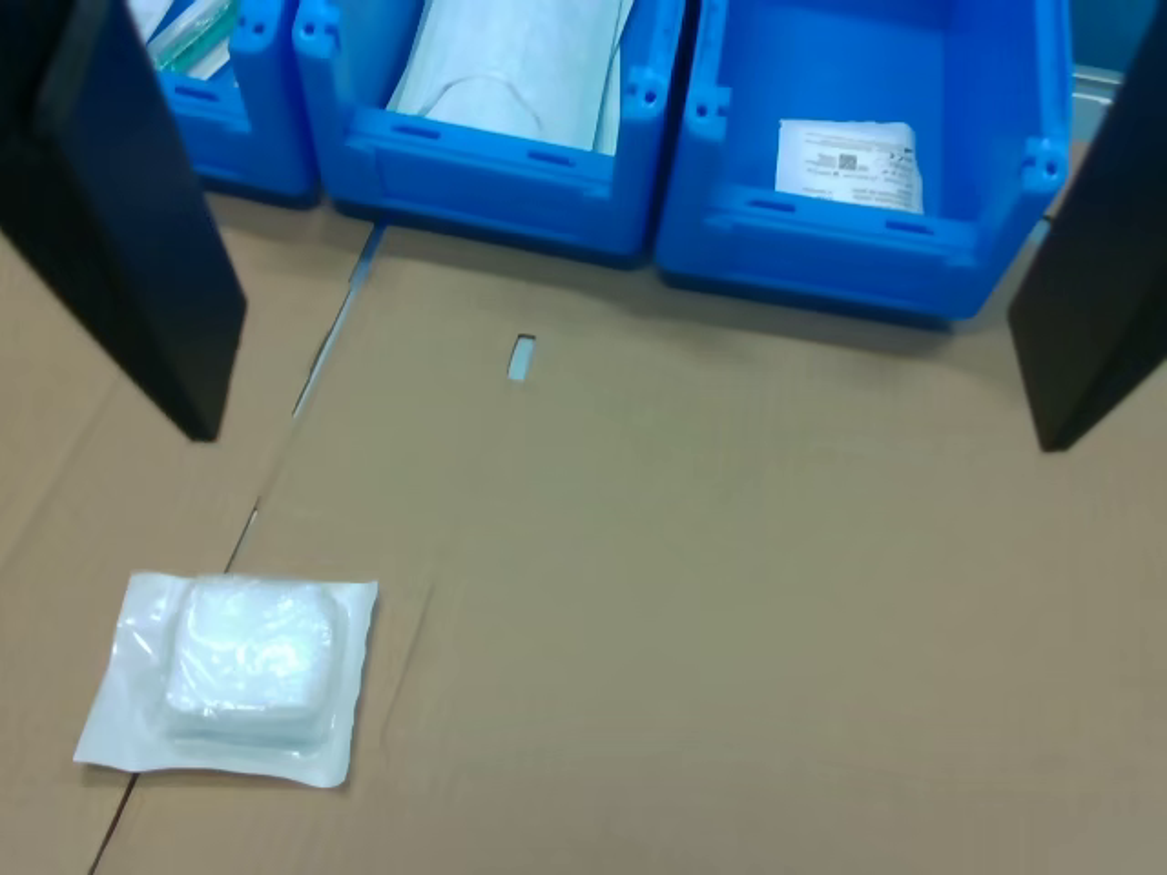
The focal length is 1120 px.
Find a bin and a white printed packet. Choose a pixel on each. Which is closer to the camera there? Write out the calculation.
Bin: at (974, 72), depth ≈ 55.4 cm
White printed packet: at (232, 675), depth ≈ 36.1 cm
Depths: 36.1 < 55.4
Answer: white printed packet
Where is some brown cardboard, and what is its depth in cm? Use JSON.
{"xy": [763, 593], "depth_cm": 43.2}
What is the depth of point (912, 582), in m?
0.44
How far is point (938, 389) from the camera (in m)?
0.51
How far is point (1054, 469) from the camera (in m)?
0.49
